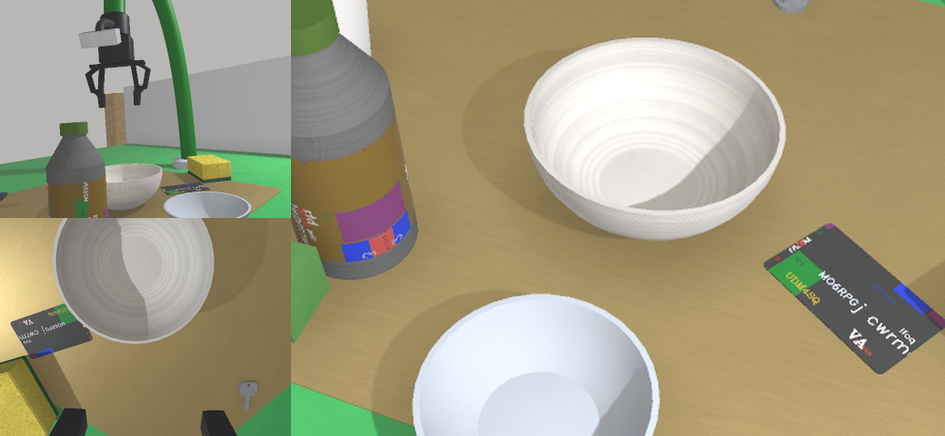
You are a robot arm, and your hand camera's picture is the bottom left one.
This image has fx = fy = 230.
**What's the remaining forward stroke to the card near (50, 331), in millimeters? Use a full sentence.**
Projected onto the approach axis, the distance from the fingertips to the card near (50, 331) comes to 167 millimeters.

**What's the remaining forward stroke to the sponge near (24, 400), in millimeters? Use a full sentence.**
Projected onto the approach axis, the distance from the fingertips to the sponge near (24, 400) comes to 127 millimeters.

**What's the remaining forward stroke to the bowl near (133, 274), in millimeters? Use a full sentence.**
Projected onto the approach axis, the distance from the fingertips to the bowl near (133, 274) comes to 166 millimeters.

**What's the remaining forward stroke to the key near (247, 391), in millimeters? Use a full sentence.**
Projected onto the approach axis, the distance from the fingertips to the key near (247, 391) comes to 163 millimeters.

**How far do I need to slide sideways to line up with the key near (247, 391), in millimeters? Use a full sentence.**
The side offset from the fingertips to the key near (247, 391) works out to 138 millimeters right.

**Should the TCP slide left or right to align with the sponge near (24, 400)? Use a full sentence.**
In this image, the sponge near (24, 400) sits on the gripper's left.

